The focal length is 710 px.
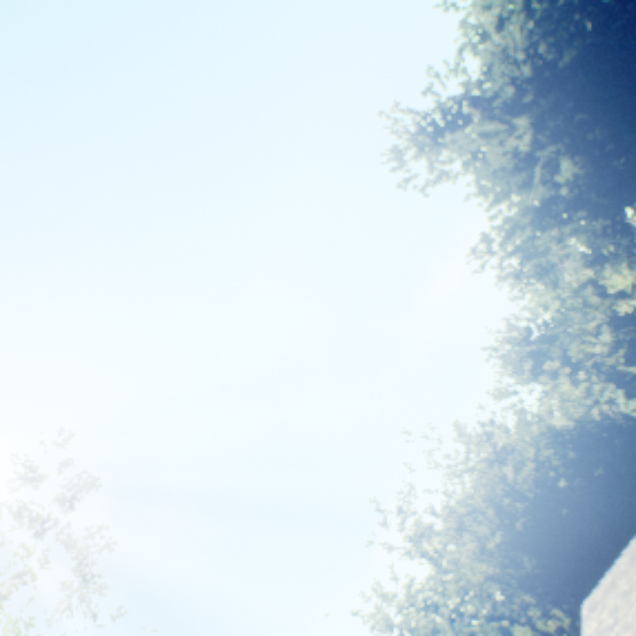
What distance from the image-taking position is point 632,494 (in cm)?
4408

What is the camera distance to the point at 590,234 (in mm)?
37991

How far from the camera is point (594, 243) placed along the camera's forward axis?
38.9 meters

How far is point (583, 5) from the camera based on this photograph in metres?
38.6

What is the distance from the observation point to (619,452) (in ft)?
136

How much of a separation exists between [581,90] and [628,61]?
11.8 feet

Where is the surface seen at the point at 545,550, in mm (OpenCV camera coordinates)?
(13084, 14004, 43173)

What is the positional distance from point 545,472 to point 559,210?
1646cm

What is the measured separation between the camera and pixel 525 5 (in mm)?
39988

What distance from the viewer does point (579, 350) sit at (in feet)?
196

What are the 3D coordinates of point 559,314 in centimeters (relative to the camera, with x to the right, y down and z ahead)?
(1851, 22, 5991)

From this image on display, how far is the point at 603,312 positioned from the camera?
57.5 metres

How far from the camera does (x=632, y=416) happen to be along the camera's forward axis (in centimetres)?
4639

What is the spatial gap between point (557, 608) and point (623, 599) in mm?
27230

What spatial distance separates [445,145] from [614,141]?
33.6 ft

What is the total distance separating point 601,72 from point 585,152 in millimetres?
4348

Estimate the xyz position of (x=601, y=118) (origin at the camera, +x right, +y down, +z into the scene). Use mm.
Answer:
(14234, -9961, 40518)
